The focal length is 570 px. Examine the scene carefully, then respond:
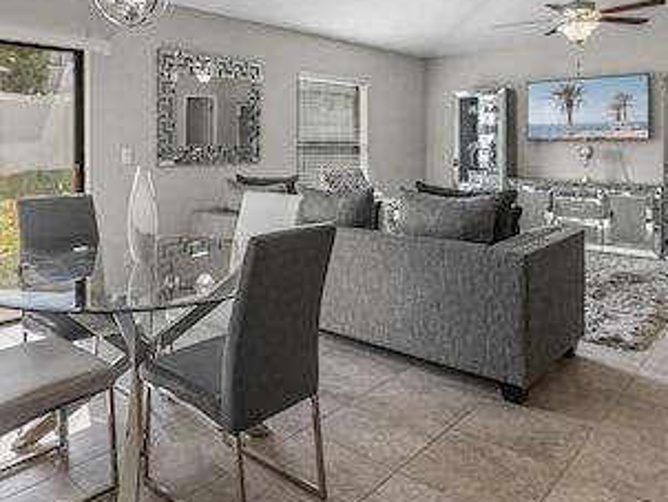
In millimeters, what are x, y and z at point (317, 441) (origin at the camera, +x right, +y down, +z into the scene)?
(-83, 634, 2111)

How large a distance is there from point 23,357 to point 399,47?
604 centimetres

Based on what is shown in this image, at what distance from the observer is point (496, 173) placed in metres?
7.36

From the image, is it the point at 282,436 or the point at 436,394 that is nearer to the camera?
the point at 282,436

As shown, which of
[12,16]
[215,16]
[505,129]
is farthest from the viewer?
[505,129]

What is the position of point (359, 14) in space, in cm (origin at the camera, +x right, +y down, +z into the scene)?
(23, -236, 538)

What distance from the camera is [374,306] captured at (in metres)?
3.37

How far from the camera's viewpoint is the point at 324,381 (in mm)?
3153

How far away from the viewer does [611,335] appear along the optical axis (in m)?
4.02

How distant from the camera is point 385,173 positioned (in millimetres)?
7385

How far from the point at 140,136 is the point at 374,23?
2.82 metres

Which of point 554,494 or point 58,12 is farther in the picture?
point 58,12

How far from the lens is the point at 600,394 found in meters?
3.17

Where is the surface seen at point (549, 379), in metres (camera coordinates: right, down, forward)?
(1.08, 0.62, 3.32)

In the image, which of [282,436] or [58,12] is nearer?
[282,436]

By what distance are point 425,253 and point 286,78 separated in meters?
3.27

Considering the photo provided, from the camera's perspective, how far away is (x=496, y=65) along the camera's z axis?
738 centimetres

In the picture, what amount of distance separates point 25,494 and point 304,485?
3.28ft

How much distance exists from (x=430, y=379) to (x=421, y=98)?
18.0 feet

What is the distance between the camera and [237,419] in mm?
1836

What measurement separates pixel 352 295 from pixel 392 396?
657mm

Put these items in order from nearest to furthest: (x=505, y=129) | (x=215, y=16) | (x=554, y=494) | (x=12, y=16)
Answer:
(x=554, y=494), (x=12, y=16), (x=215, y=16), (x=505, y=129)

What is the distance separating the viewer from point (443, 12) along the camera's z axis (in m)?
5.60
